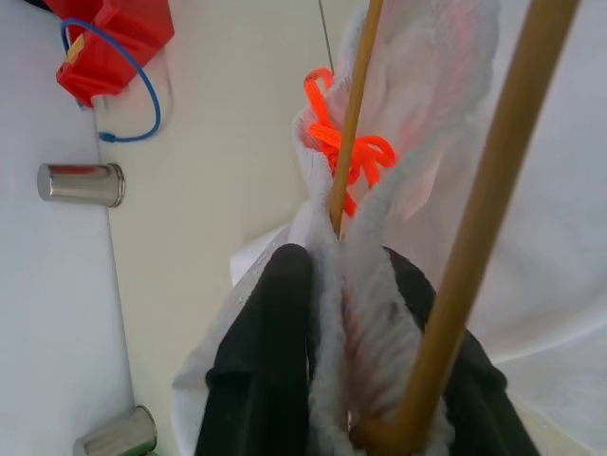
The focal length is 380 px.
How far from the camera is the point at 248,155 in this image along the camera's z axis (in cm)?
35.0

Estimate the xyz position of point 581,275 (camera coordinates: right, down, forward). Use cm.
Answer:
(14.4, 2.3, 18.9)

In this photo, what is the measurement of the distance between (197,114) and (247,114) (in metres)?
0.080

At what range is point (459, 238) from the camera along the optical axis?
6.1cm

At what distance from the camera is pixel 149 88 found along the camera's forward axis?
1.264 ft

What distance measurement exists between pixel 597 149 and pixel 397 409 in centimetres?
18.8

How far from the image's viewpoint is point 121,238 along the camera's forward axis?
526 millimetres

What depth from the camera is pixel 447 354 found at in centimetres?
6.1

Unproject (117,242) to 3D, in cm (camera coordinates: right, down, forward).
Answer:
(-26.5, 1.7, 53.6)

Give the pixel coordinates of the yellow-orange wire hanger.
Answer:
(474,218)

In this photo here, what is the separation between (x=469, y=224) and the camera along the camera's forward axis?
59 millimetres

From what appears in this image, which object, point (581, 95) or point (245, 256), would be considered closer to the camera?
point (581, 95)

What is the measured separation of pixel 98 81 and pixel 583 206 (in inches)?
19.73

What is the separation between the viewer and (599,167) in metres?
0.181

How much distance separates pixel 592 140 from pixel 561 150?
0.013 m

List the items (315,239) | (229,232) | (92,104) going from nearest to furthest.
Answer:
(315,239) → (229,232) → (92,104)

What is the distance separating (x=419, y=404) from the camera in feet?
0.202
